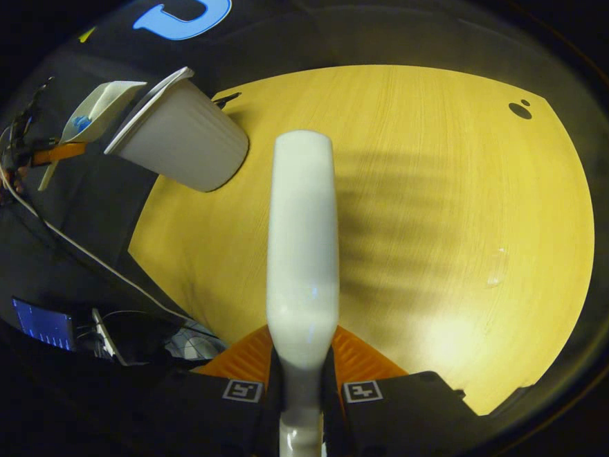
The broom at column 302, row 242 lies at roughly 0.097 m from the camera.
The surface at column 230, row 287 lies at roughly 0.355 m from the camera.
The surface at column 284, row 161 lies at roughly 0.112 m from the camera.
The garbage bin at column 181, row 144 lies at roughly 0.316 m from the camera.
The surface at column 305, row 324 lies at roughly 0.086 m from the camera.
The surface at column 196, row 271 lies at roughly 0.404 m from the camera.
